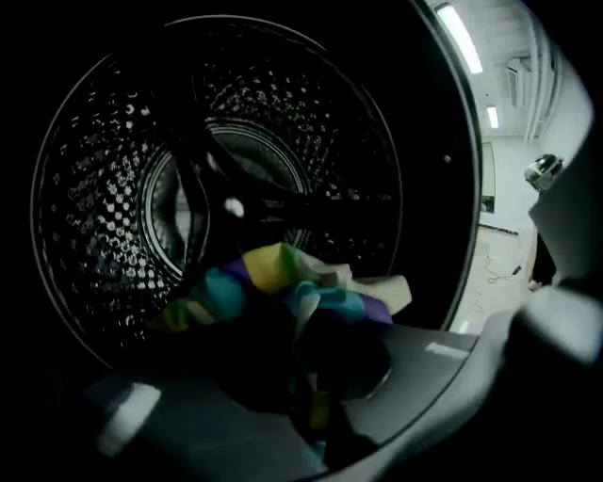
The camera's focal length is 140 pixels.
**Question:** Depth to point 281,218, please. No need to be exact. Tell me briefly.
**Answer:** It's roughly 488 millimetres from the lens.

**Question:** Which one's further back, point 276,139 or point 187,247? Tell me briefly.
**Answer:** Point 276,139 is further away.

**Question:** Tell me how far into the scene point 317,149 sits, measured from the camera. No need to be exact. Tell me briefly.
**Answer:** Its depth is about 346 millimetres.

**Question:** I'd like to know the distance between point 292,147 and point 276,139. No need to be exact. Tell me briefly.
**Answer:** My estimate is 60 millimetres.

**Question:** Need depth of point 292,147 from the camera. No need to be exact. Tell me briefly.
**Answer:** It's roughly 410 millimetres from the lens.

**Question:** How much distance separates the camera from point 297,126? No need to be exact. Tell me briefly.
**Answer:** Roughly 316 millimetres from the viewpoint.

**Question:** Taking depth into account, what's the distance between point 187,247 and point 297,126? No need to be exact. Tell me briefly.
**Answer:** Approximately 448 millimetres.

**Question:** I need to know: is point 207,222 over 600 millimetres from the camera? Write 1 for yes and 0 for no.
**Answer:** 0

